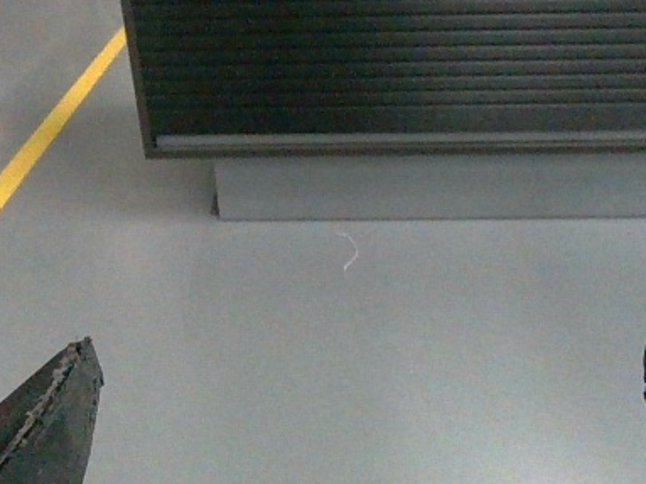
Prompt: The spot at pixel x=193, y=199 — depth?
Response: ~121.5 centimetres

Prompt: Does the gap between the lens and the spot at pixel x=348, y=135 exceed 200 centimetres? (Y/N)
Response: N

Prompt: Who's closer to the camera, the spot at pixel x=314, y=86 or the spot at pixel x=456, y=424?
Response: the spot at pixel x=456, y=424

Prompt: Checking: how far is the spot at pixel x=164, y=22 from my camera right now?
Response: ~91.5 centimetres

